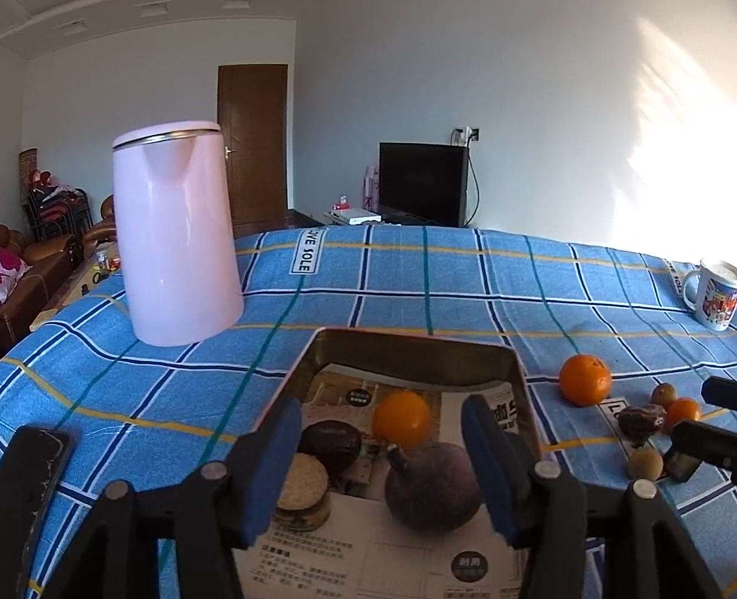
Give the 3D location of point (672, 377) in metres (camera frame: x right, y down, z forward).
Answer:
(0.317, 0.078, 0.254)

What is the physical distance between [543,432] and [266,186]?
4459 mm

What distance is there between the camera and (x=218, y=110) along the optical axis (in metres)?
3.429

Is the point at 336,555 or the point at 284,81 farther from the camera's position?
the point at 284,81

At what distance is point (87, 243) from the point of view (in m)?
2.396

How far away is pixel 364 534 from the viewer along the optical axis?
15.1cm

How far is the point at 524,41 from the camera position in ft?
3.848

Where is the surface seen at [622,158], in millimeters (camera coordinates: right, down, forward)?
(957, -551, 991)

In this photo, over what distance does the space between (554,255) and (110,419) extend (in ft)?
1.839

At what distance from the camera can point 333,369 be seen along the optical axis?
27.3 centimetres

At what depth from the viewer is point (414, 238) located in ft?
1.541

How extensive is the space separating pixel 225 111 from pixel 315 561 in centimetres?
443.8

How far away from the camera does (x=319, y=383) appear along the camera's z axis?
26.2 centimetres

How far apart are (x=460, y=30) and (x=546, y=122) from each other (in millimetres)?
806

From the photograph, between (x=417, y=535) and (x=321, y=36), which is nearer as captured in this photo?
(x=417, y=535)

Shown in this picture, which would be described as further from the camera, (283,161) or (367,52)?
(283,161)

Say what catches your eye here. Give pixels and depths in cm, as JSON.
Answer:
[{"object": "dark fruit", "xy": [330, 440], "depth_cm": 18.5}, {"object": "mangosteen", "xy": [433, 486], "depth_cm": 13.5}, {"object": "cut brown fruit", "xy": [303, 492], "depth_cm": 14.6}, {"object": "orange", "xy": [401, 419], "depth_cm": 19.7}, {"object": "tin tray", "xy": [418, 349], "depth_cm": 25.5}]

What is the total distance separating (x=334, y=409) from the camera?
0.241 metres
